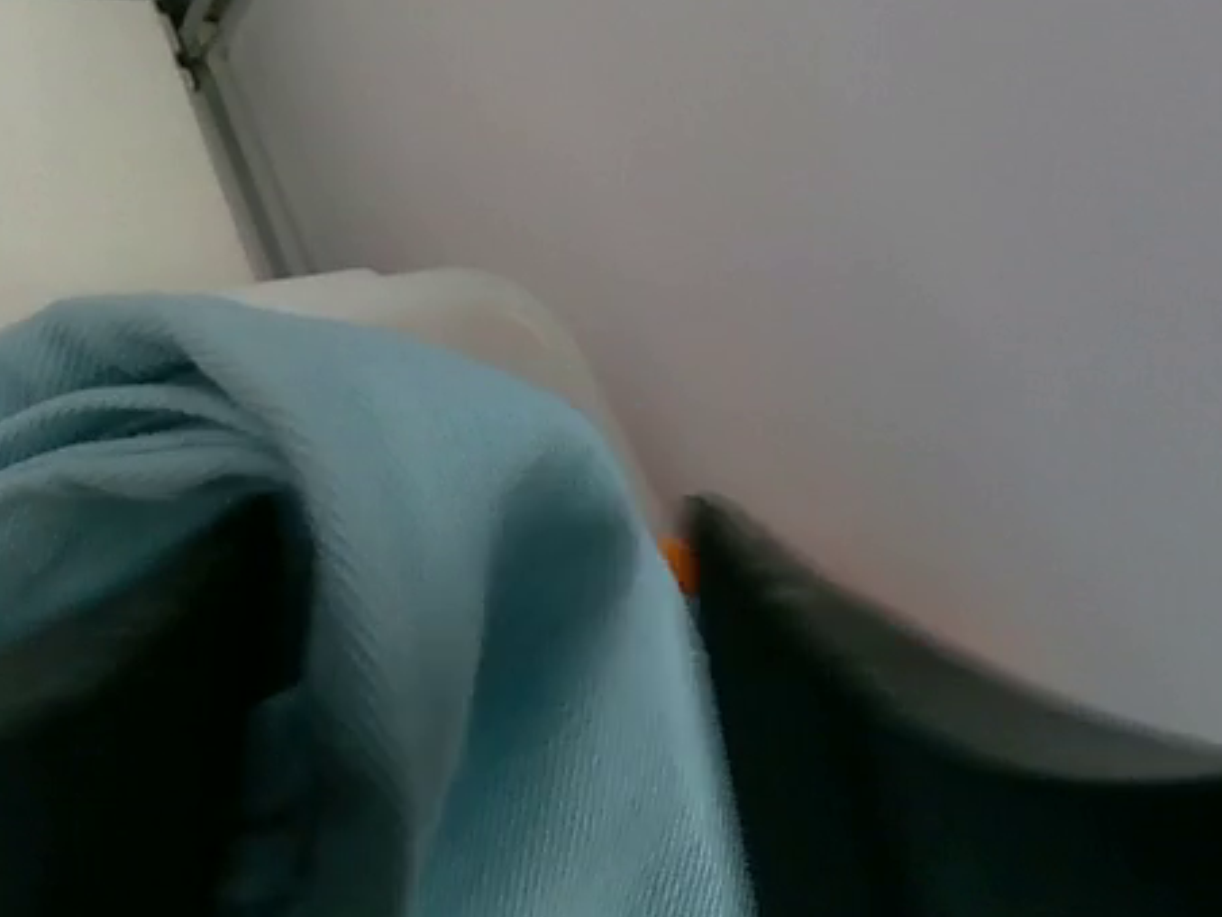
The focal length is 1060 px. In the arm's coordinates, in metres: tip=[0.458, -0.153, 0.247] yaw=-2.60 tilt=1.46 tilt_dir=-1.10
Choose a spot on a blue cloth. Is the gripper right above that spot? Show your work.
Blue cloth: pixel (515, 845)
Spot straight below the gripper: (478, 518)
Gap right in the image ≈ 0.012 m
Gap up in the image ≈ -0.041 m
Image right, in the arm's axes = (cos(yaw), sin(yaw)) = (cos(-2.60), sin(-2.60)) = (-0.857, -0.516)
Image up, in the arm's axes = (-sin(yaw), cos(yaw)) = (0.516, -0.857)
Move = gap right × image right + gap up × image up = 0.012 × (-0.857, -0.516) + (-0.041) × (0.516, -0.857) = (-0.031, 0.029) m
New position = tip + move = (0.458, -0.153) + (-0.031, 0.029) = (0.427, -0.124) m
Distance to move = √((-0.031)² + 0.029²) = 0.042 m
Lined up (within 0.02 m)? 0.042 ≥ 0.02, so no
